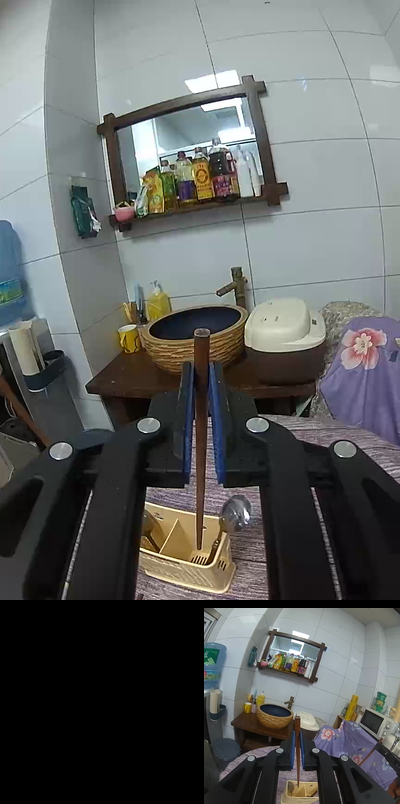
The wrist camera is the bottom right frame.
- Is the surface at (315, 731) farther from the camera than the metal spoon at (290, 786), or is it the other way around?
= surface at (315, 731)
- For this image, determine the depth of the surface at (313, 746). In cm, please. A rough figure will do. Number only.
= 8
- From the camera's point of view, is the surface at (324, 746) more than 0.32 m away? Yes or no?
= Yes.
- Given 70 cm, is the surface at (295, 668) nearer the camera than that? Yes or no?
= No.
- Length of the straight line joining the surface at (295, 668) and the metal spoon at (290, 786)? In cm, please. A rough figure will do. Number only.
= 104
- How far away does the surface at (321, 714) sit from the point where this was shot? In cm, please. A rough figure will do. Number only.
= 129
